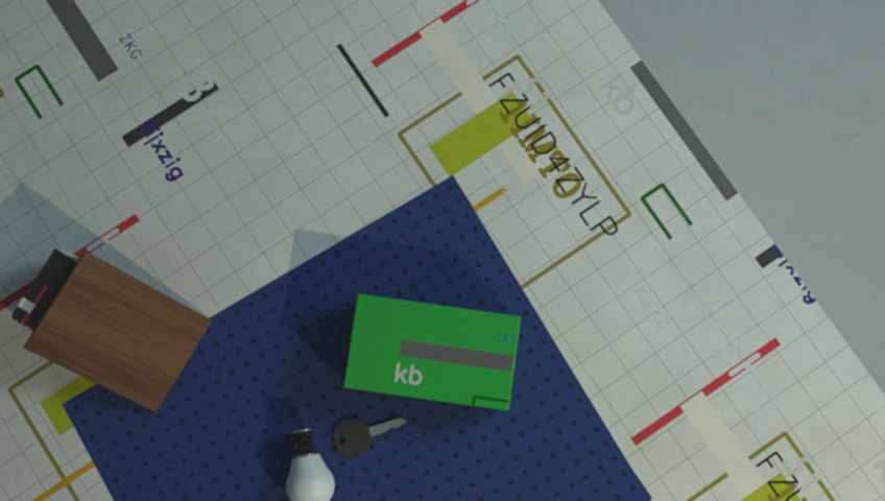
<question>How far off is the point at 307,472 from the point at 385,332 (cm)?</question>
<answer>10.2 cm</answer>
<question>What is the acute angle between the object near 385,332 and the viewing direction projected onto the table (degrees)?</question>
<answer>81°</answer>
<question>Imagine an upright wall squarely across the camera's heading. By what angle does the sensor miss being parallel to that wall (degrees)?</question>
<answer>82°</answer>
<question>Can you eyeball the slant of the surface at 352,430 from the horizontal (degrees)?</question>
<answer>0°</answer>
